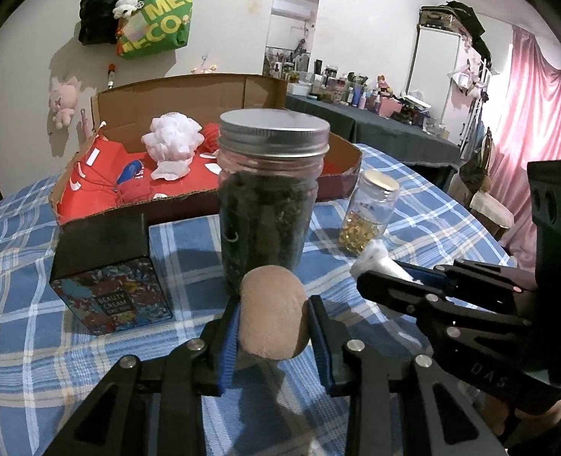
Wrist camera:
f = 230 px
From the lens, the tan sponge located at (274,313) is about 0.10 metres away.
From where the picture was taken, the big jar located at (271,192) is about 0.11 metres away.
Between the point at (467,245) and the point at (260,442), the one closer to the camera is the point at (260,442).
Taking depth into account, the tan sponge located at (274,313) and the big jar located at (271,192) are 0.06 metres apart.
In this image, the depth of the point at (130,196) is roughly 0.20 metres.
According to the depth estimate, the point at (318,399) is 0.11 metres from the camera.
